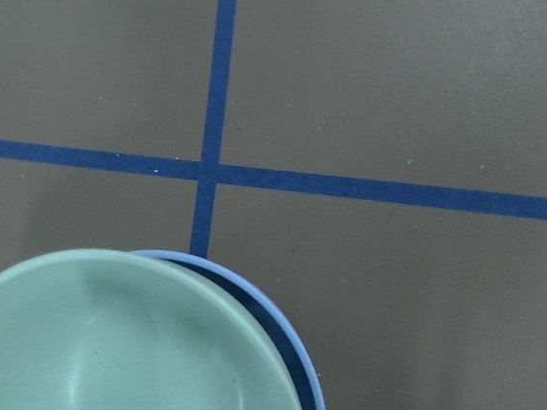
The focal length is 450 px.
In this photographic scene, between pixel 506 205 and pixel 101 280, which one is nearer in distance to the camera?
pixel 101 280

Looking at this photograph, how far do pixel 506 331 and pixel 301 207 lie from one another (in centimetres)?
10.9

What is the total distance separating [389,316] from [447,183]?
69mm

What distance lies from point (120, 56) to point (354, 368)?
20.1 cm

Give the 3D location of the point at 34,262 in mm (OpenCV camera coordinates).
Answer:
(-91, 22, 170)

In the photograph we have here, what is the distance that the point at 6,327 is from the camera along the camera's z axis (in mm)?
177

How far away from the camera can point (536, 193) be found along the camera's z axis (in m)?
0.207

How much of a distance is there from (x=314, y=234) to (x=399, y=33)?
0.106 m

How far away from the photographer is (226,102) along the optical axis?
9.09 inches

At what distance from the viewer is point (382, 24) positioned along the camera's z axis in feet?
0.722

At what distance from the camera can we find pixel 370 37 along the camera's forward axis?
0.724 ft

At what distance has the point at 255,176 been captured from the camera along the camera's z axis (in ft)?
0.745

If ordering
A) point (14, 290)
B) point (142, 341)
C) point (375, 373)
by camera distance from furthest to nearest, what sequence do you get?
point (375, 373) → point (142, 341) → point (14, 290)

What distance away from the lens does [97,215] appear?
24.0 centimetres

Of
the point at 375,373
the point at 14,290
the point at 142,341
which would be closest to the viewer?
the point at 14,290

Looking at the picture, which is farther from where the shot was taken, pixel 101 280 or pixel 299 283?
pixel 299 283

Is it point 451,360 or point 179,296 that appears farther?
point 451,360

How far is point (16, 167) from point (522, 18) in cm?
27.0

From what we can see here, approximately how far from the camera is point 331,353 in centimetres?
21.8

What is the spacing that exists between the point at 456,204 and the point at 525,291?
4.9 cm

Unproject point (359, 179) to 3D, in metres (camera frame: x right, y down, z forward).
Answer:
(0.042, -0.013, 0.219)

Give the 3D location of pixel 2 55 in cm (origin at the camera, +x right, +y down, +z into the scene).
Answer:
(-15.5, -8.6, 25.2)

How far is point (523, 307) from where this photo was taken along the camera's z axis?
206mm
